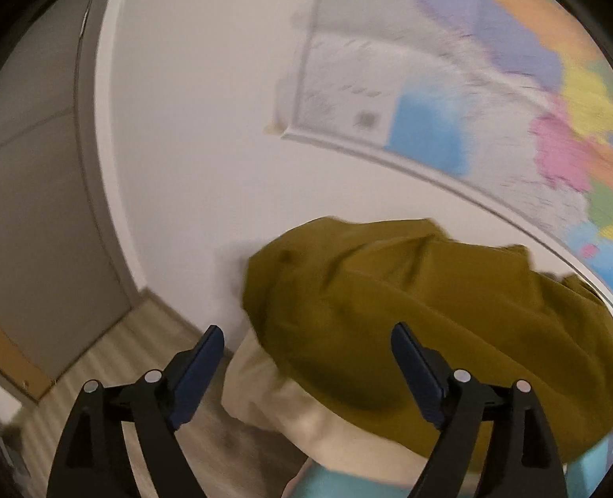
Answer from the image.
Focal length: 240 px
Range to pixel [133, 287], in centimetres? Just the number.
92.4

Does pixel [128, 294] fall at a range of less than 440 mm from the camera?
No

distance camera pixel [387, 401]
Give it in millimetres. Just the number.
118

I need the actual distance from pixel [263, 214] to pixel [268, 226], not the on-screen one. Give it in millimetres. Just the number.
24

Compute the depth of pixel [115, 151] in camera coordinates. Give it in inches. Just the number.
24.7

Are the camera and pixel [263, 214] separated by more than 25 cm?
Yes

